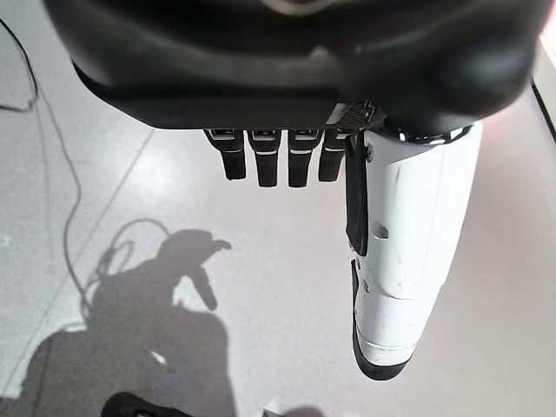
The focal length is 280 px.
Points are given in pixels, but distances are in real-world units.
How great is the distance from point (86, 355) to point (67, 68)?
0.553 m

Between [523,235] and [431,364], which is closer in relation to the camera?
[431,364]

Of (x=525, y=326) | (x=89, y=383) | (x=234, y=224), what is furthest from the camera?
(x=525, y=326)

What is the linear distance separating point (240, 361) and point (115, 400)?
19.7 centimetres

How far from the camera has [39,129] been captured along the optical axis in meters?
0.522

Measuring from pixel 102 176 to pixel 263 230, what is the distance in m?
0.329

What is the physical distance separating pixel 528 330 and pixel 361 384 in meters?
0.611

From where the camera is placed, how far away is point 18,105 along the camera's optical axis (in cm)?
52.3

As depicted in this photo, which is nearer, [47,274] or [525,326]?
[47,274]

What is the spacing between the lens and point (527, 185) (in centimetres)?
108.1

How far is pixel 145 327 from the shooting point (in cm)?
47.6

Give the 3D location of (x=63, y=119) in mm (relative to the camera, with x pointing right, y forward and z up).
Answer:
(-423, 542, 163)

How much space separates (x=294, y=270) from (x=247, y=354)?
186 millimetres

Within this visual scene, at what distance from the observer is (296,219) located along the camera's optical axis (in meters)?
0.658

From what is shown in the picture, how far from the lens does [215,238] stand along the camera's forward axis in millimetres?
571

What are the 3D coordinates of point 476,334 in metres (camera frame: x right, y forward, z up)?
(0.513, 0.740, -0.346)

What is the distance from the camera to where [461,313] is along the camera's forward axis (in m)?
0.746

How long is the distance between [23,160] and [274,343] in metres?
0.563

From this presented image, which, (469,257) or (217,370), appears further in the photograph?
(469,257)

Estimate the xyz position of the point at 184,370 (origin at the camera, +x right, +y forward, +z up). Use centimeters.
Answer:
(-16.7, 47.6, -28.2)

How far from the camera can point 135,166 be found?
1.841 feet

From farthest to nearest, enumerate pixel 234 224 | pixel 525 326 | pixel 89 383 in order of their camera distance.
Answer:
pixel 525 326, pixel 234 224, pixel 89 383

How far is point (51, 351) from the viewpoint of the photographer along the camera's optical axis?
422 mm
